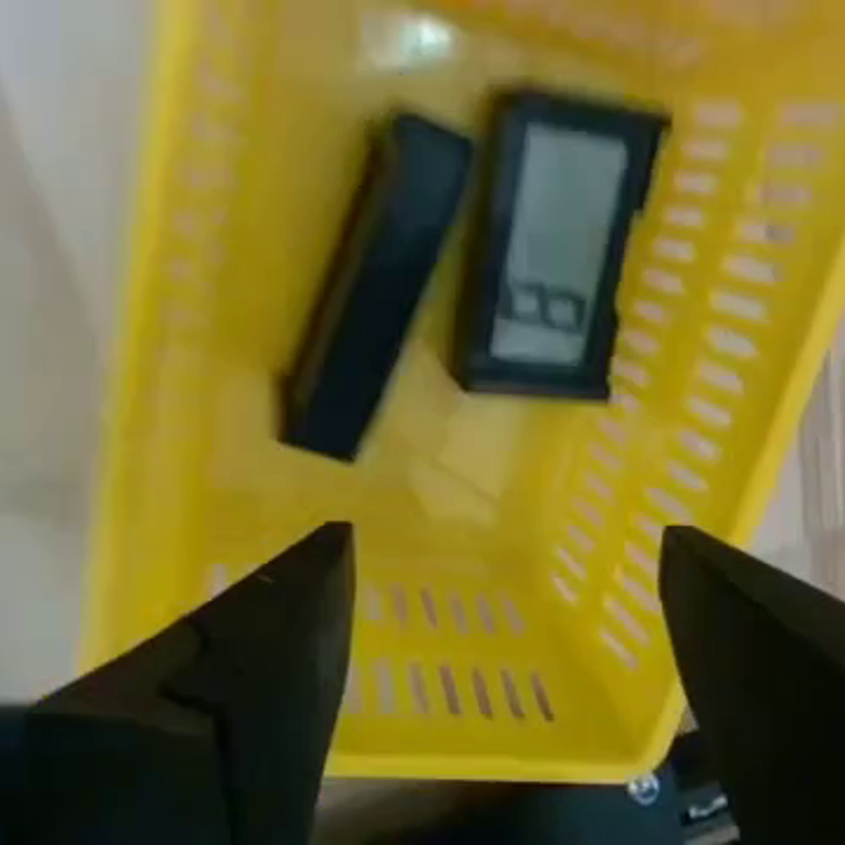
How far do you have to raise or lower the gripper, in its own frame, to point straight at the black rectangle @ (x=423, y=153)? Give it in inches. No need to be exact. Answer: 2 in up
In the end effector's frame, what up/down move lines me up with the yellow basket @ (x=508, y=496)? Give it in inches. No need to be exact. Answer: 1 in down
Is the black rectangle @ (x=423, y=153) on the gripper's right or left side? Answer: Left
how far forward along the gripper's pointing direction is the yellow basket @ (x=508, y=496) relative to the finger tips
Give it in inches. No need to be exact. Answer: 3 in
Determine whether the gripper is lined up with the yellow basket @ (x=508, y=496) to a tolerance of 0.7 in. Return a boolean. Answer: False
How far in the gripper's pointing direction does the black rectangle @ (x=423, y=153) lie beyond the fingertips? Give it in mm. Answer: 38 mm
